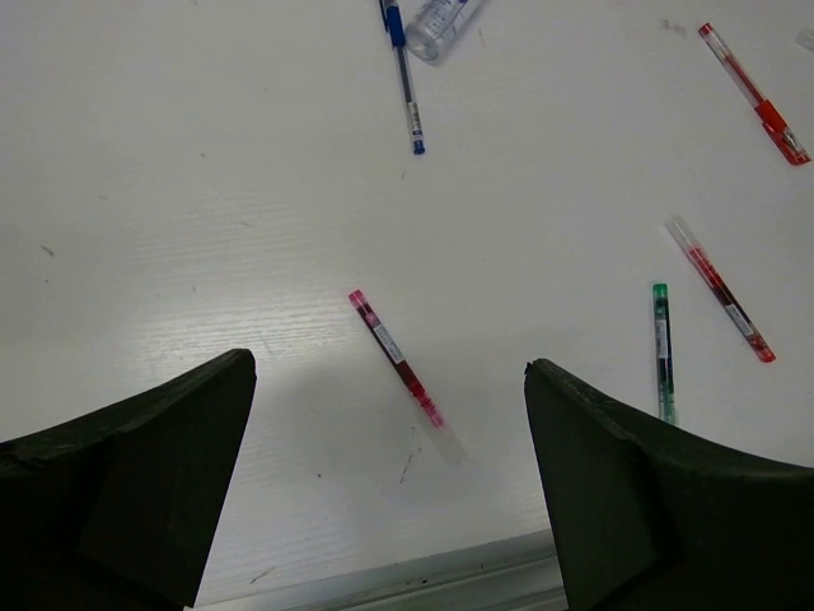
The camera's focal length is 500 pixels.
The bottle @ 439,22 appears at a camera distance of 385 mm.
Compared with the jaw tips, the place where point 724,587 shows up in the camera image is lower.
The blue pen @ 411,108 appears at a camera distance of 371 mm.
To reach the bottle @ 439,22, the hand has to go right.
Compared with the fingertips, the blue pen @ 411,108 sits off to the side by 7 mm right.
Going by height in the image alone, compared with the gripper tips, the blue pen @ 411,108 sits higher.
